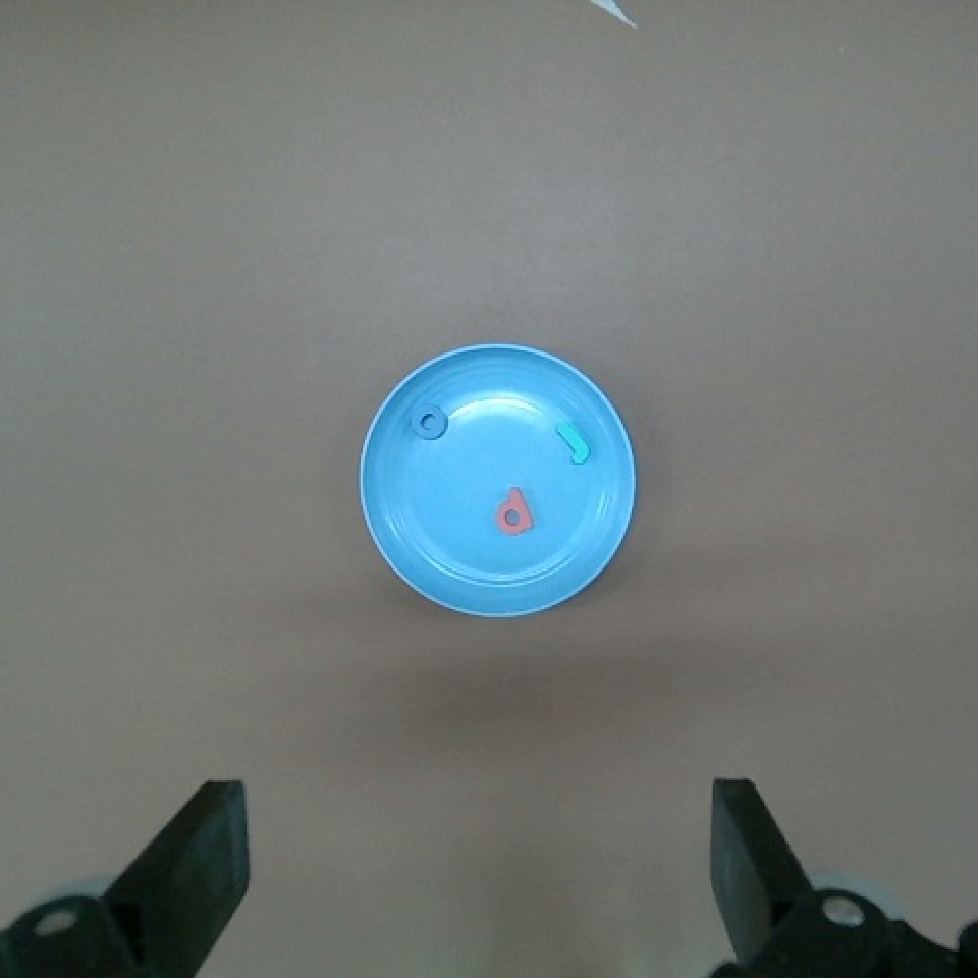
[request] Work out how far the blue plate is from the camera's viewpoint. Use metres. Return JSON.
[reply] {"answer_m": 0.585}
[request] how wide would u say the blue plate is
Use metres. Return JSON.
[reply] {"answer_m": 0.197}
